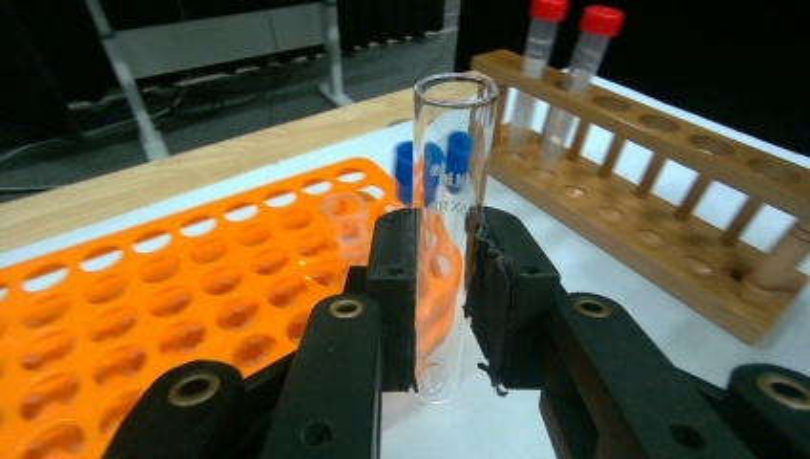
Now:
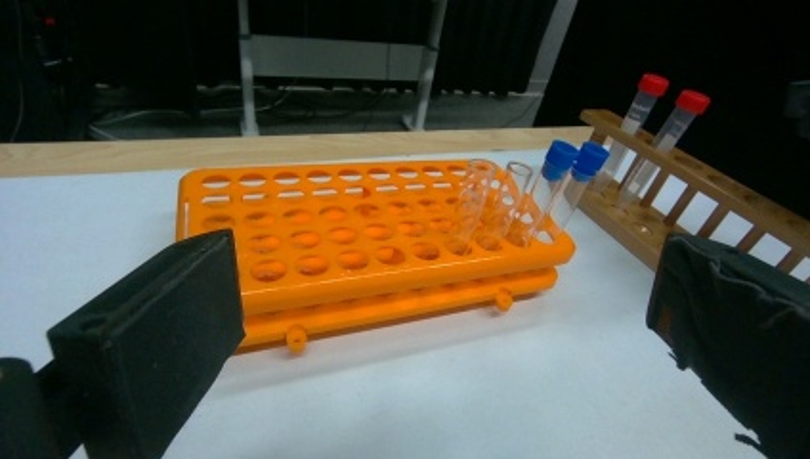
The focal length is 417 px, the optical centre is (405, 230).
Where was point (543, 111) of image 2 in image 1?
[461, 50]
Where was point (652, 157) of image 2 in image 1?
[565, 105]
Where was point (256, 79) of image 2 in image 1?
[141, 81]
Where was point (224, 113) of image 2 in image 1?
[118, 128]
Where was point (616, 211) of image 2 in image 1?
[540, 175]
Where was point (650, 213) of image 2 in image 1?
[582, 166]
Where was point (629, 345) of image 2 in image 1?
hidden
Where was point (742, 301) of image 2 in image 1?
on the gripper
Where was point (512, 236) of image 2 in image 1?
hidden
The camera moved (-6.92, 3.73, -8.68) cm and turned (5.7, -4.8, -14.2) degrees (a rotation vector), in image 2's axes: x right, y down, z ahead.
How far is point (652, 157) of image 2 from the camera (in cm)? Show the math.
Match in image 1: (565, 105)
Lens distortion: small
Corrected for the turn = (565, 105) rotated by (-5.7, 4.8, 14.2) degrees = (624, 192)
Disparity in y = 192 - 157 = 35 px
Pixels from centre = 192 - 230 = -38 px
Depth = (focal length * move down - pixels from centre * move ahead) / disparity = (417 * 3.73 - (-38) * (-8.68)) / 35 = (1555.41 - 329.84) / 35 = 1225.57 / 35 = 35.0 cm
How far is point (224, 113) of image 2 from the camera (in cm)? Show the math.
Match in image 1: (118, 128)
Lens distortion: small
Corrected for the turn = (118, 128) rotated by (-5.7, 4.8, 14.2) degrees = (199, 117)
Disparity in x = 199 - 224 = -25 px
Pixels from centre = 199 - 405 = -206 px
Depth = (focal length * move right - pixels from centre * move ahead) / disparity = (417 * (-6.92) - (-206) * (-8.68)) / (-25) = (-2885.64 - 1788.08) / (-25) = -4673.72 / (-25) = 186.9 cm
